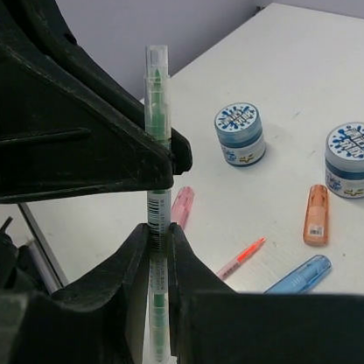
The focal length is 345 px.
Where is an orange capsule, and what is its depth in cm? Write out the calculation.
Position in the image: (317, 214)
Edges: (305, 215), (328, 215)
Apparent size = 328 - 305 = 23 px
Real size ≈ 2.6 cm
Depth = focal length · real size / apparent size = 345 · 2.6 / 23 = 39.0 cm
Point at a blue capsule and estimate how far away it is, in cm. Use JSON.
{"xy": [297, 275], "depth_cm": 37.6}
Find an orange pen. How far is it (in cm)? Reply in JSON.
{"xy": [240, 258], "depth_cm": 42.1}
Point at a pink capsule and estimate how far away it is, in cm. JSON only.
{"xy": [182, 206], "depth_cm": 49.4}
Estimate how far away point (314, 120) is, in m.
0.522
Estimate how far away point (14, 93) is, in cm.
13.3
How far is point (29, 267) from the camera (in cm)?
52.3
